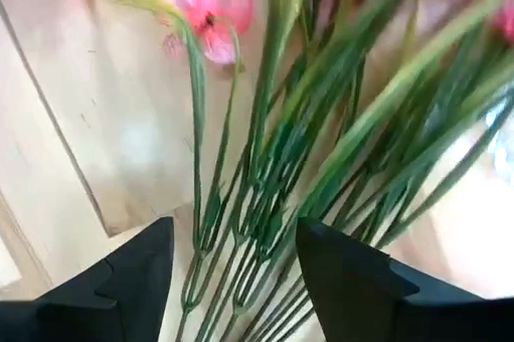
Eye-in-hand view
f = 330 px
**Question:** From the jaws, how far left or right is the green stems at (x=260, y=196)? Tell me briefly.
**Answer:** It comes to 11 mm right.

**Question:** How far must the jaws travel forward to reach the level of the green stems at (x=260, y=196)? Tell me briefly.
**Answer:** Something like 40 mm.

